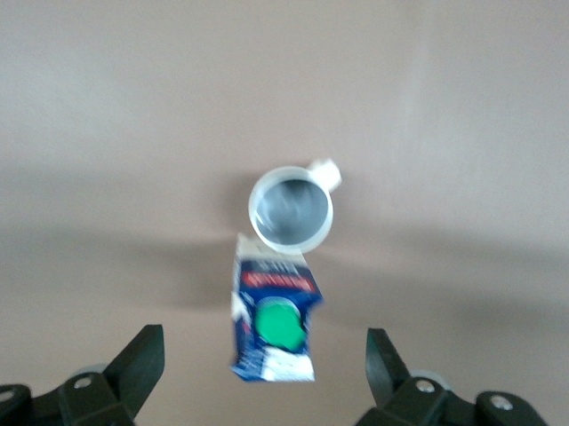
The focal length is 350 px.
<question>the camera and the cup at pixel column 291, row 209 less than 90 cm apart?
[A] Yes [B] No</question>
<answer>[A] Yes</answer>
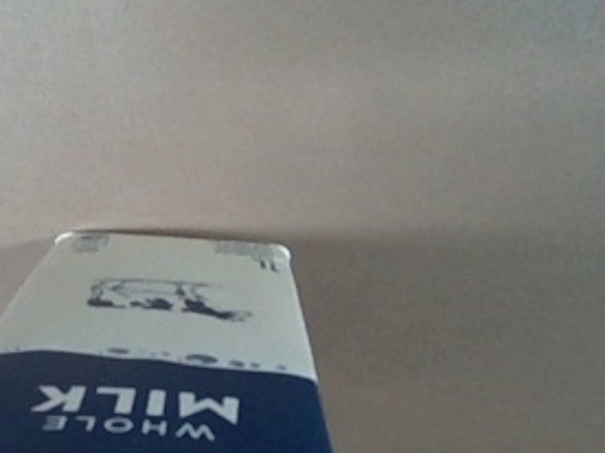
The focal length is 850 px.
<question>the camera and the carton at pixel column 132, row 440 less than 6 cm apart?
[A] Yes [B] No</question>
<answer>[B] No</answer>
